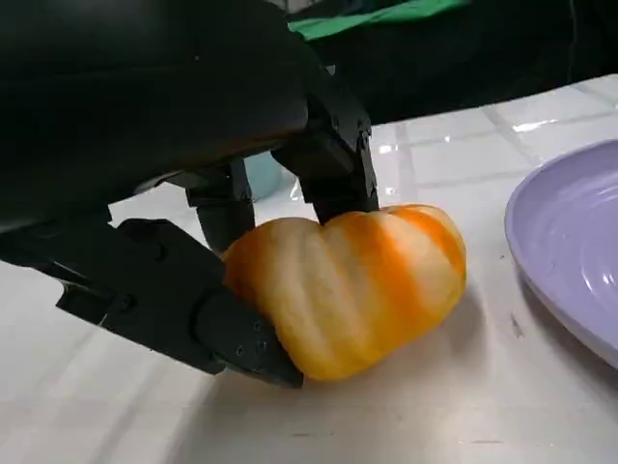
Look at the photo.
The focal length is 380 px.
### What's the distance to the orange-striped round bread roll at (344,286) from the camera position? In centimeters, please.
11

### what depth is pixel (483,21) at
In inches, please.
21

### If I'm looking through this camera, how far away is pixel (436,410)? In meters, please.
0.13

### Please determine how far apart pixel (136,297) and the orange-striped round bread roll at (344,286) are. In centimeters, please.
6

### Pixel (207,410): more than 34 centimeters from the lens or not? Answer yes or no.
no

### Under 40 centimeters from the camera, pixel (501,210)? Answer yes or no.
yes

